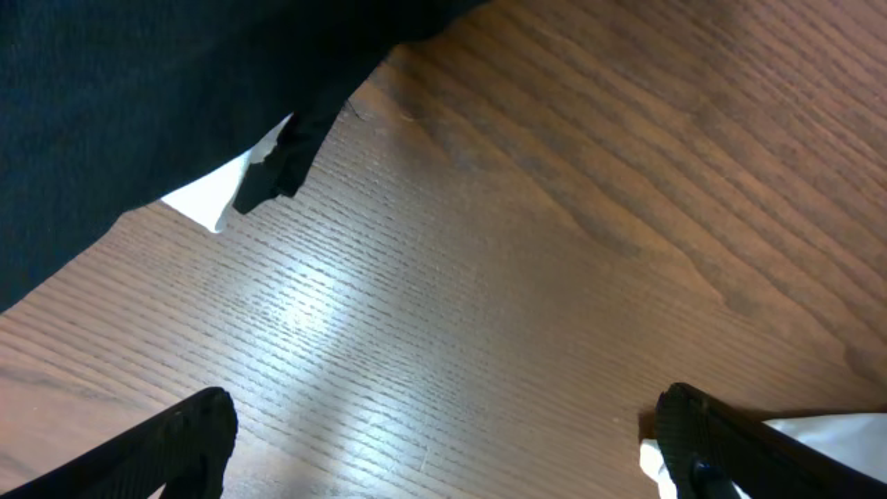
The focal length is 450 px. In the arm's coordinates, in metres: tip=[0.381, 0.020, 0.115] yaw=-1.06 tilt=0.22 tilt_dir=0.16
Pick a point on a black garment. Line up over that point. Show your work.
Black garment: at (148, 83)
Going straight down, the gripper lands at: (425, 255)
Gap right in the image ≈ -0.064 m
Gap up in the image ≈ 0.067 m
Image right, in the arm's axes = (cos(yaw), sin(yaw)) = (cos(-1.06), sin(-1.06)) = (0.489, -0.872)
Image up, in the arm's axes = (-sin(yaw), cos(yaw)) = (0.872, 0.489)
Move = gap right * image right + gap up * image up = -0.064 * (0.489, -0.872) + 0.067 * (0.872, 0.489) = (0.027, 0.089) m
New position = tip + move = (0.381, 0.020) + (0.027, 0.089) = (0.408, 0.109) m
Length of the move = sqrt(0.027^2 + 0.089^2) = 0.093 m
Already lined up (within 0.02 m)? 0.093 >= 0.02, so no
